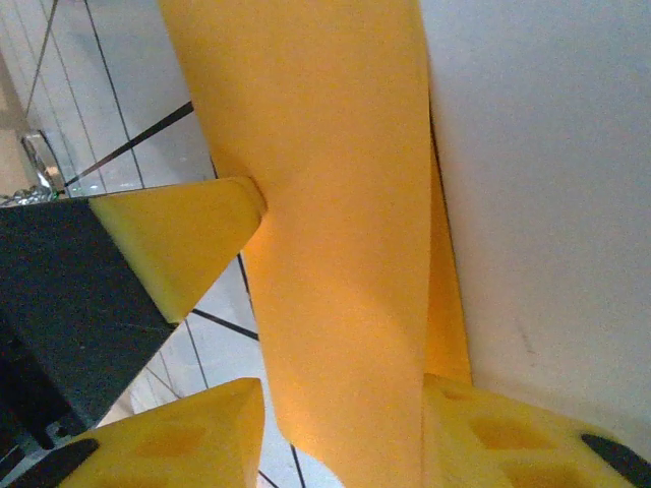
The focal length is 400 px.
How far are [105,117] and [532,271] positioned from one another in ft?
0.865

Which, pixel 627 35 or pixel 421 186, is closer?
pixel 627 35

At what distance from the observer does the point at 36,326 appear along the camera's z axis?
0.090 meters

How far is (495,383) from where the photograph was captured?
0.291 feet

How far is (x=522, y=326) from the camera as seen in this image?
0.080 metres

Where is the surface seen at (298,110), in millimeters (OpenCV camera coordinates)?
(-7, -38, 109)

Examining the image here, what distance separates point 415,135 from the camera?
0.275ft

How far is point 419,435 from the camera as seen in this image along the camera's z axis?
0.083 metres

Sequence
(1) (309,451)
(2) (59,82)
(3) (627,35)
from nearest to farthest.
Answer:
(3) (627,35)
(1) (309,451)
(2) (59,82)

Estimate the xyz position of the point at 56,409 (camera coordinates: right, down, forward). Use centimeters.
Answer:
(-6.8, 4.1, 10.0)

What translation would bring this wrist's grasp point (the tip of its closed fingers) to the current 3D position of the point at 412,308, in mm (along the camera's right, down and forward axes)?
(19, -20, 5)

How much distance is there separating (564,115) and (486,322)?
0.043m

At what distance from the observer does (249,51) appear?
0.384 ft

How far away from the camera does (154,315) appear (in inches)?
3.75

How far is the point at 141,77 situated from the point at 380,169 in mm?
149

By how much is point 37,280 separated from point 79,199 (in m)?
0.020

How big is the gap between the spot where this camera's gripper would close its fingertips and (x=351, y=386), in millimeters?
36

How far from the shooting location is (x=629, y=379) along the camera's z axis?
0.068m

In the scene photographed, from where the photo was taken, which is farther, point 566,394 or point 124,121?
point 124,121

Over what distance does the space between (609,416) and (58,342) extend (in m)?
0.115

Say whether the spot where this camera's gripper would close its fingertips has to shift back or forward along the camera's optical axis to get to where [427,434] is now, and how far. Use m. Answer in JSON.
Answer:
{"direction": "back", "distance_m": 0.017}

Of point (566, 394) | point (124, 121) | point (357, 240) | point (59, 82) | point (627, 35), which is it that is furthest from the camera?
point (59, 82)

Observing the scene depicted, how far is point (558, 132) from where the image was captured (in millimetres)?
64

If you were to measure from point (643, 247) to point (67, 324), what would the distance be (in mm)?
113

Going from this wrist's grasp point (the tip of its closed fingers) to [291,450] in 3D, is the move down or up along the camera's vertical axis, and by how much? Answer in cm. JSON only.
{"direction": "down", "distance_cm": 6.4}

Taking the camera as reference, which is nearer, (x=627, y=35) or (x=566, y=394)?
(x=627, y=35)

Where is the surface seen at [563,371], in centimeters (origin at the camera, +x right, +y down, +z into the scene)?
(4.5, 2.4, 7.6)
